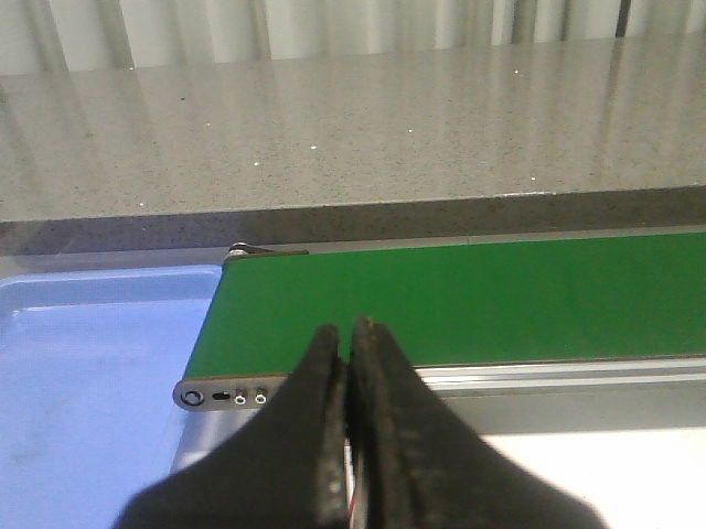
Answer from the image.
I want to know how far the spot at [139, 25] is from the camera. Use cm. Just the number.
105.7

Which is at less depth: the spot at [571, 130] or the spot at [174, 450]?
spot at [174, 450]

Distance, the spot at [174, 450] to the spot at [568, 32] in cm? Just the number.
103.1

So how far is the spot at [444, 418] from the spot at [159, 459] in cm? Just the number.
34.2

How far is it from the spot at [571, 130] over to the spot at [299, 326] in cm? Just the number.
43.1

